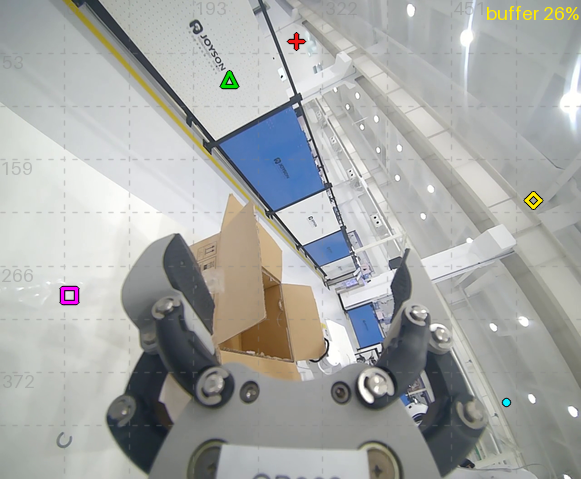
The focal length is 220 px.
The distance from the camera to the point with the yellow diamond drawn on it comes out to thirteen feet.
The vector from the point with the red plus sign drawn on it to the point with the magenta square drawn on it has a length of thirty feet.
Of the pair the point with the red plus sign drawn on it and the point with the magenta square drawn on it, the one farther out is the point with the red plus sign drawn on it.
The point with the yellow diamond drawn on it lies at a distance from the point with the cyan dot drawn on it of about seventeen feet.
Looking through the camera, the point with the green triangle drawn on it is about six feet away.
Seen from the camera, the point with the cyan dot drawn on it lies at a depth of sixteen feet.
